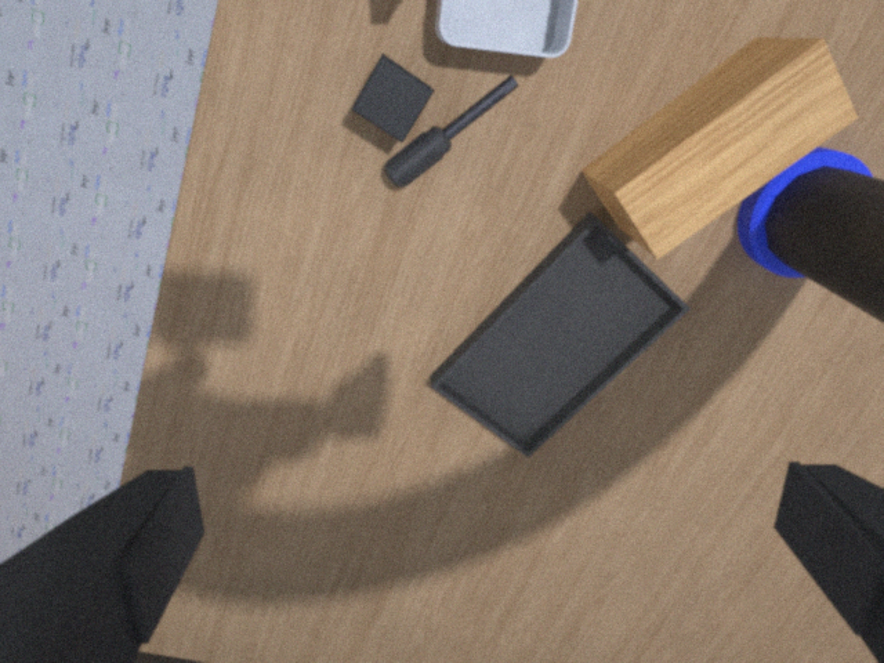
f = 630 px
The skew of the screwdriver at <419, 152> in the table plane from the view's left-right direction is 37 degrees.
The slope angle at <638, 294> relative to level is 0 degrees.
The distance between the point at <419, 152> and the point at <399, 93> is 0.042m.
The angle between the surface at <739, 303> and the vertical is 90 degrees.
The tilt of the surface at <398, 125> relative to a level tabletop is 0 degrees.
